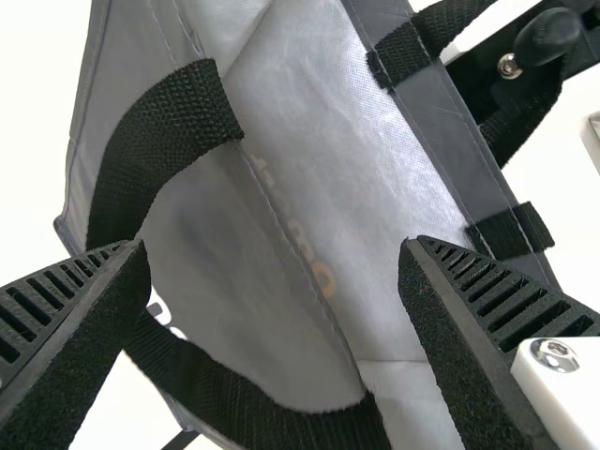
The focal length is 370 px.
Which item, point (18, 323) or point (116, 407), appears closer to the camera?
point (18, 323)

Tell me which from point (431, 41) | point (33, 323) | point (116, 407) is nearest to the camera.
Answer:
point (33, 323)

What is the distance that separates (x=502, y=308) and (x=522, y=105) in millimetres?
152

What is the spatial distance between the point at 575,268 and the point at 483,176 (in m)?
0.23

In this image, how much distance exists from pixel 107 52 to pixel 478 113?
0.20 m

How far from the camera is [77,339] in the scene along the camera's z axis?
75mm

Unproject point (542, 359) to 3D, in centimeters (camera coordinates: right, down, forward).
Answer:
(4.0, 2.2, 6.0)

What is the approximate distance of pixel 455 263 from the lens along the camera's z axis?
9.7 cm

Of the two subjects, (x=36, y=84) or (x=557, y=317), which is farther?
(x=36, y=84)

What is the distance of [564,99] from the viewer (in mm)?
299

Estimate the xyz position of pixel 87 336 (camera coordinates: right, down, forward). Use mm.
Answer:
(-46, 24, 79)

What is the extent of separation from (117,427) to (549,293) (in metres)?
0.46

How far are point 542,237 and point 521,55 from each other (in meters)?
0.09

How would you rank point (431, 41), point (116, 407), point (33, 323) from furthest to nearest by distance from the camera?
point (116, 407)
point (431, 41)
point (33, 323)

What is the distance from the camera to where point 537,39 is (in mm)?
165

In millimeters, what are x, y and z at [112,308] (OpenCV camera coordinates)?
(-47, 21, 92)

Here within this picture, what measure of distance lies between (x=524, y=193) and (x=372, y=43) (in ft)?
0.76

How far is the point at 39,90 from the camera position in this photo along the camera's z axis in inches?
17.84

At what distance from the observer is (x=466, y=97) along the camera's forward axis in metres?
0.20

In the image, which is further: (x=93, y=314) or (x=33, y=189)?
(x=33, y=189)

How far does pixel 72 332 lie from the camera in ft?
0.24

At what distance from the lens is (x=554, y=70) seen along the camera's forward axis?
0.570 feet

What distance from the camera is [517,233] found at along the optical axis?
0.19 meters
